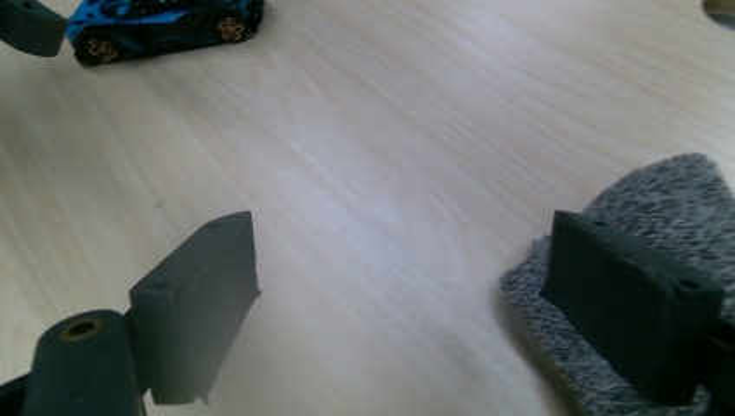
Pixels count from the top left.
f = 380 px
**Question:** Between the grey speckled knitted cloth at x=659, y=217 and the surface at x=678, y=110, how much farther out is the latter? A rough figure will do. Spell it out.
**Answer:** Eight centimetres

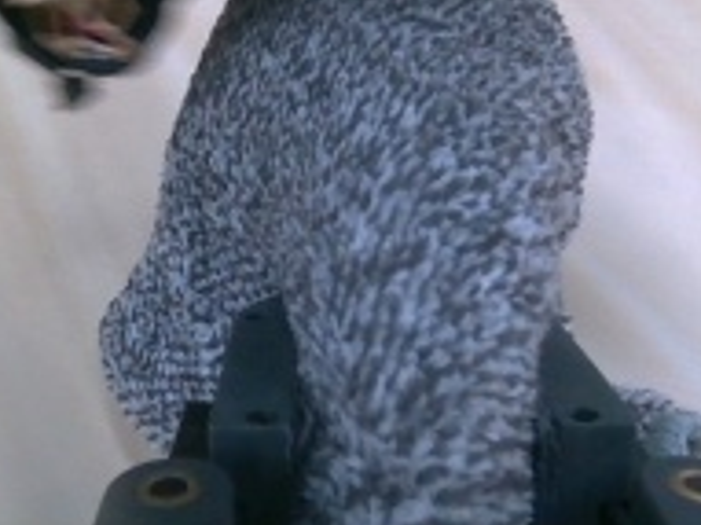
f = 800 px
**Question:** Between the surface at x=163, y=409 and the surface at x=119, y=468, how much farther out is the latter? A rough figure will do. Spell it out.
**Answer:** Four centimetres

